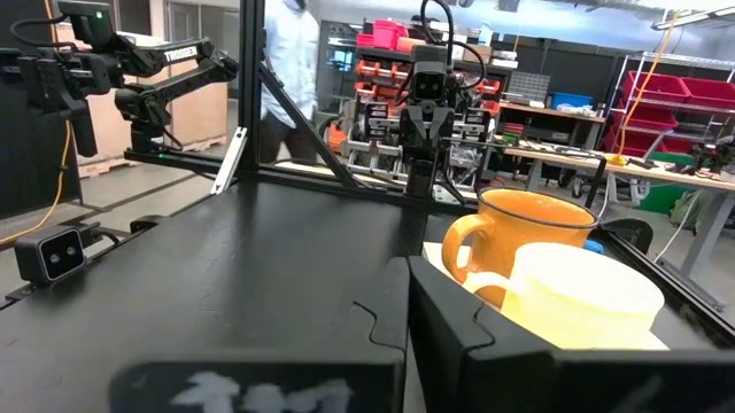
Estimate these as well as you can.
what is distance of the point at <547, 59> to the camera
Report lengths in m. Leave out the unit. 3.72
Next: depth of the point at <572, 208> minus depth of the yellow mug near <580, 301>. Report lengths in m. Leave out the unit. 0.16
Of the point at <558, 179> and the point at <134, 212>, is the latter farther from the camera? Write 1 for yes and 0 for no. 0
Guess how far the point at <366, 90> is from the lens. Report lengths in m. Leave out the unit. 2.37
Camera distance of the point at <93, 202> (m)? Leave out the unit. 2.61
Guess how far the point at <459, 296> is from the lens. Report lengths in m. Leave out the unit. 0.08
